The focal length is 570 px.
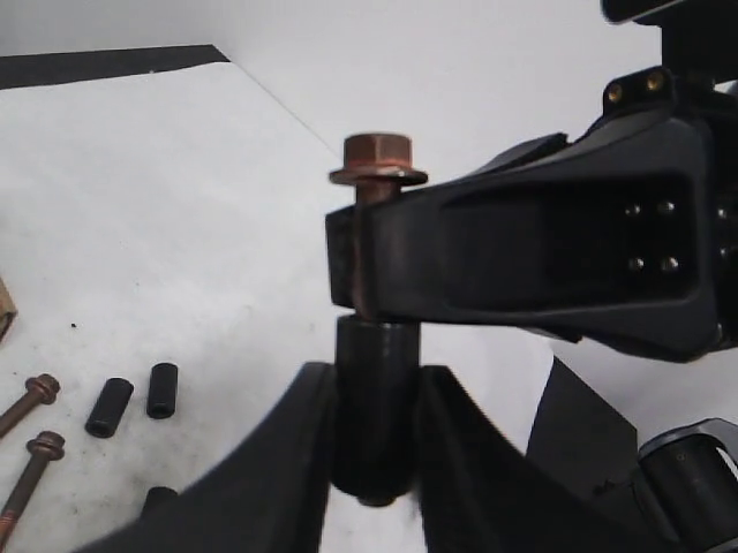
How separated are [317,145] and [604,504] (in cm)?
53.0

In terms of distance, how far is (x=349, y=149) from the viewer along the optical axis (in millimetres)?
112

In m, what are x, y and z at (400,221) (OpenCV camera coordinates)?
(0.006, -0.006, 0.106)

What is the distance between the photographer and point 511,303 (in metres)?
0.113

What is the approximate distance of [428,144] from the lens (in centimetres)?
72.1

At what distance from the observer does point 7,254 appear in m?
0.400

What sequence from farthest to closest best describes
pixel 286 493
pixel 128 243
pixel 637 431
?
pixel 637 431, pixel 128 243, pixel 286 493

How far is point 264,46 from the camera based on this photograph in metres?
0.764

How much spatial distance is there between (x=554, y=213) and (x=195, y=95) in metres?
0.639

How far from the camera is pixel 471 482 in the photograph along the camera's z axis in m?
0.075

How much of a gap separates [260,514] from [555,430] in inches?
24.98

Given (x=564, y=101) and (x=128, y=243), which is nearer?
(x=128, y=243)

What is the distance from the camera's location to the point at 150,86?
2.097ft

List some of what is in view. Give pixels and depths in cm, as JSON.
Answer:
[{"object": "short black cylindrical sleeve", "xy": [375, 346], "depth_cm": 10.8}, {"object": "rusty brown flanged hex bolt", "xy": [379, 154], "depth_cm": 11.0}]

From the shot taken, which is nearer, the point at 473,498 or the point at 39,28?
the point at 473,498

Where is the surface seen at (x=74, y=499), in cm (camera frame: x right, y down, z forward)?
(-16.5, 13.8, 32.0)

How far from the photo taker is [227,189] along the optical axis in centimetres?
59.2

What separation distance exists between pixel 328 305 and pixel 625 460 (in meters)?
0.413
